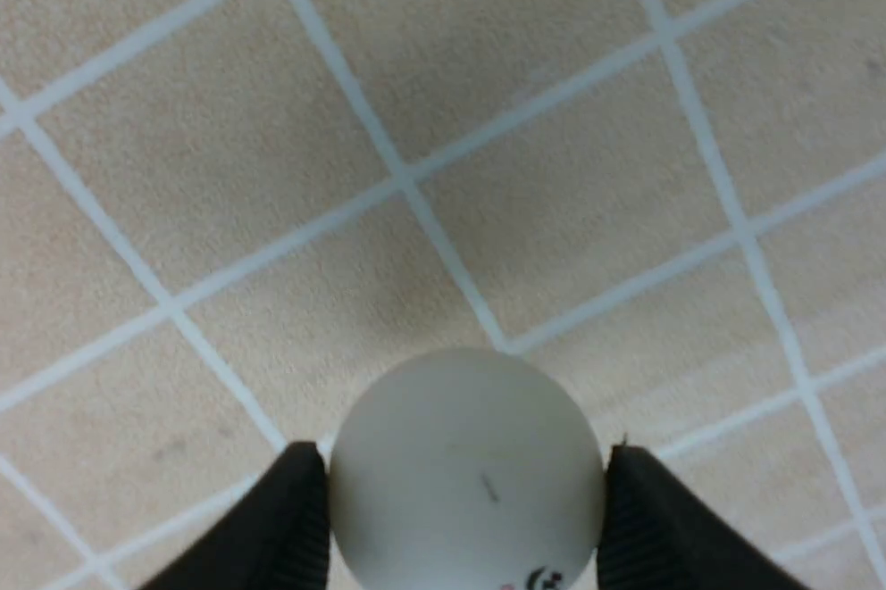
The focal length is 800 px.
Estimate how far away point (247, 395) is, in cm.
15.2
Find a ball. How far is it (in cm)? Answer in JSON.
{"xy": [466, 458], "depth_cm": 9.8}
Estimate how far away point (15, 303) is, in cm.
14.1
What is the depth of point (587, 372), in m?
0.155
